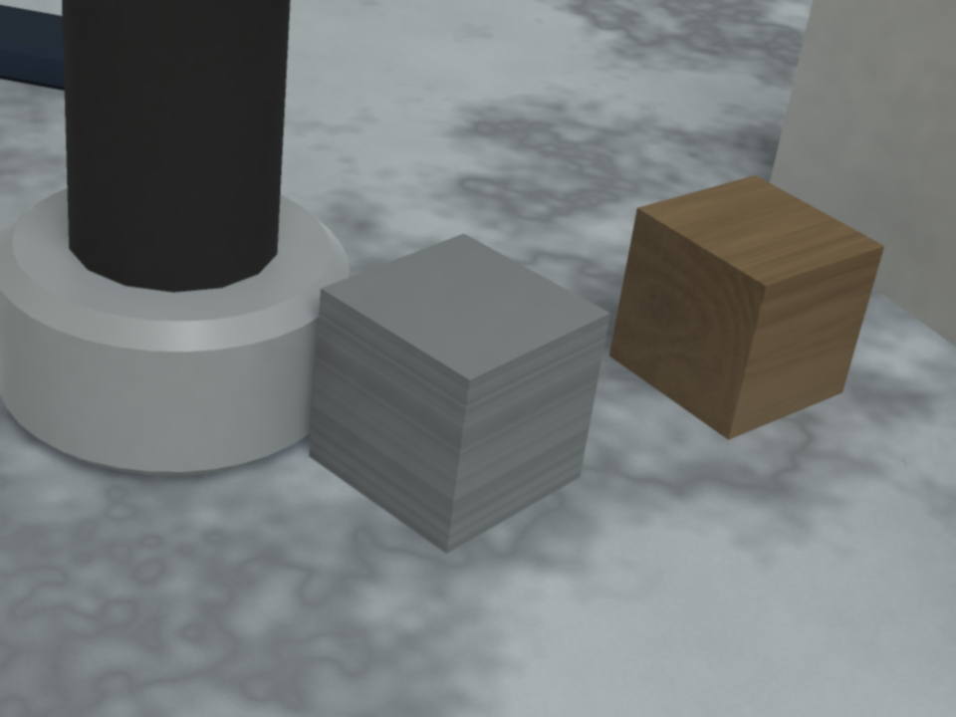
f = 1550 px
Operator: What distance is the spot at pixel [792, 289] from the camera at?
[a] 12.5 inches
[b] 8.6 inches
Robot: a
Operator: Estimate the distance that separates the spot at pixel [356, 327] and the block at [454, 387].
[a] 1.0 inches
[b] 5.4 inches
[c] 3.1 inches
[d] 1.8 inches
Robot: a
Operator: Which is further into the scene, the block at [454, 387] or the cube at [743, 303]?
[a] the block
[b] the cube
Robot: b
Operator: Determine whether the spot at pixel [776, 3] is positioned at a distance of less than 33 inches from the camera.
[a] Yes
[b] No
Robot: a
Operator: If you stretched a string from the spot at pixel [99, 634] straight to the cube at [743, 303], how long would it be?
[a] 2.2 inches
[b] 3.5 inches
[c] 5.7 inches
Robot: c
